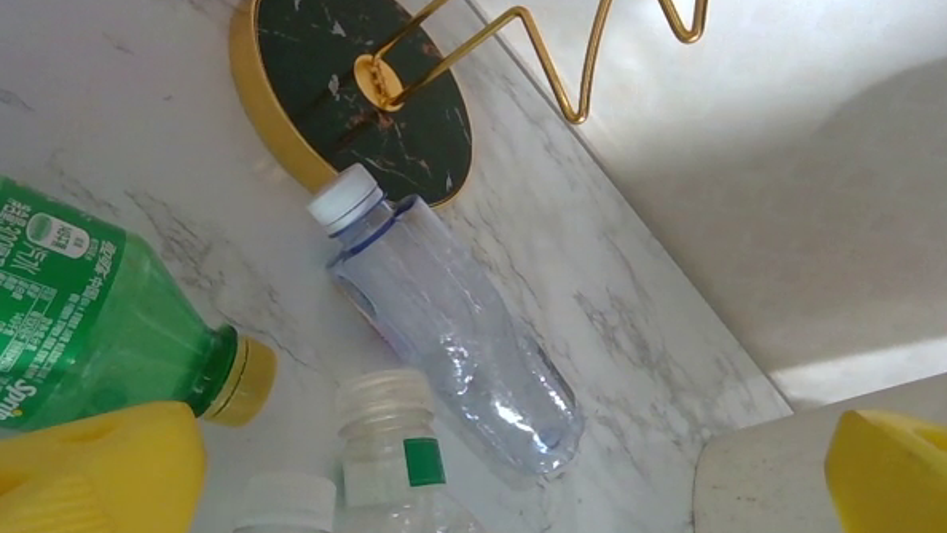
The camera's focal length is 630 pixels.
To tow the yellow cap seen at (246,390) toward the nearer side edge of the picture, do you pull it left?
yes

If the photo is flipped horizontally, on which side of the green-tagged bottle seen at (101,334) would the yellow cap seen at (246,390) appear: right or left?
left

Fill the blank with right or left so the sentence is correct for the camera view: 'The gripper is not to the ___ of the green-tagged bottle seen at (101,334).'
left

